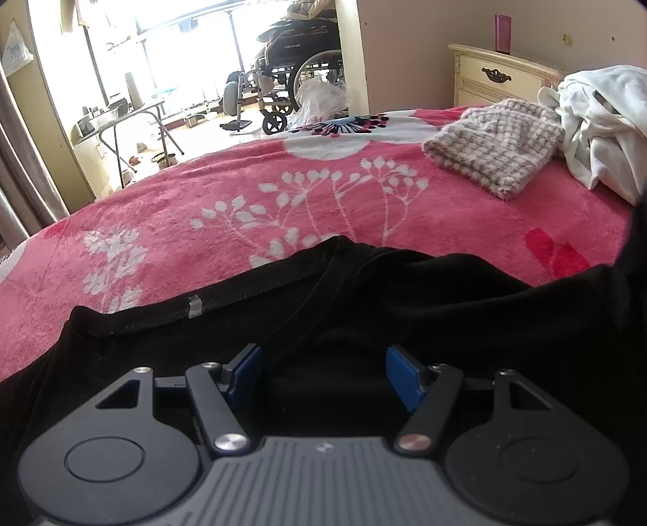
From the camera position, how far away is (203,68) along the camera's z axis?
228.3 cm

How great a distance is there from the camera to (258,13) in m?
2.081

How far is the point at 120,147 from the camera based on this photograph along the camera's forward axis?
173.2cm

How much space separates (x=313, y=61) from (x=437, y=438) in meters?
1.767

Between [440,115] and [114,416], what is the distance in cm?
50.3

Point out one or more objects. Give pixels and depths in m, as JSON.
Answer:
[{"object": "pink floral blanket", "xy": [237, 211], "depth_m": 0.274}, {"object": "cream nightstand", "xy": [492, 72], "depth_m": 0.872}, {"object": "wheelchair", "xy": [296, 68], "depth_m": 1.490}, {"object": "black garment", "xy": [404, 310], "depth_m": 0.165}, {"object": "folded checked knit", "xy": [496, 147], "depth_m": 0.290}]

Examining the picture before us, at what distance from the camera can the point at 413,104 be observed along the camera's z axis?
1276 millimetres

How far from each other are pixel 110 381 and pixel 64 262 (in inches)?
7.98

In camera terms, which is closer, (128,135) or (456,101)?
(456,101)

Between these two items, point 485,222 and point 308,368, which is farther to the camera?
point 485,222

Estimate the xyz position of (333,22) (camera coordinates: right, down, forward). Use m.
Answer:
(0.052, -1.258, 1.280)

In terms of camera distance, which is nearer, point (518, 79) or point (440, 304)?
point (440, 304)

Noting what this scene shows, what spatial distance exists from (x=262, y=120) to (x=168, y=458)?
82.95 inches

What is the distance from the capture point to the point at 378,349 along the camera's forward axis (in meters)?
0.157

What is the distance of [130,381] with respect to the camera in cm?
8.0

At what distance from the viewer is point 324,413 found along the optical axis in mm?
139

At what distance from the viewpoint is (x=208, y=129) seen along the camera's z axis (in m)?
2.209

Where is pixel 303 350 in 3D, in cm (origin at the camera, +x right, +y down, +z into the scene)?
(-1.1, 4.8, 16.7)
